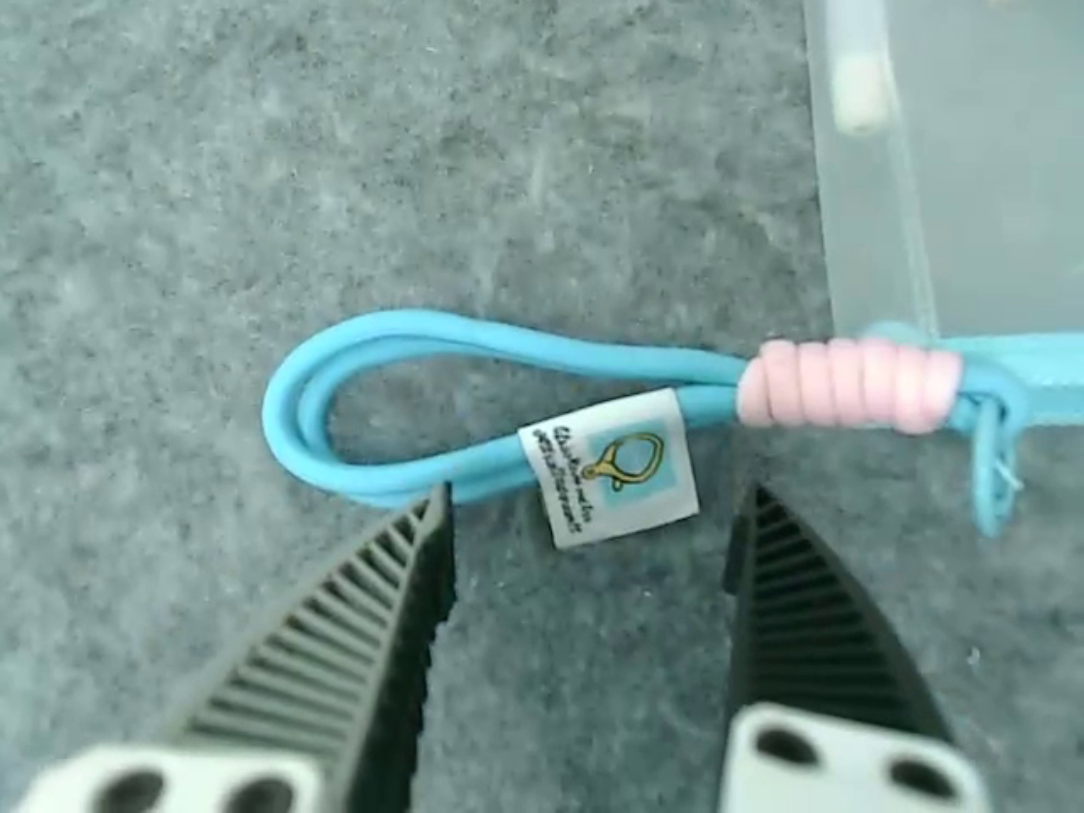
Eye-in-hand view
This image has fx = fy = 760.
the small tag width across ... 0.028 m
viewer distance to the small tag ... 0.144 m
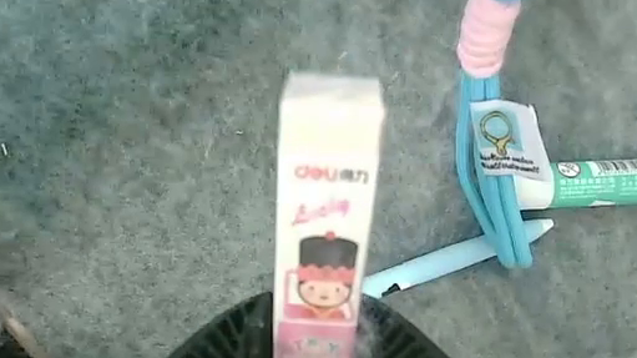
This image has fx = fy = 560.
viewer distance to the light blue pen ... 0.243 m
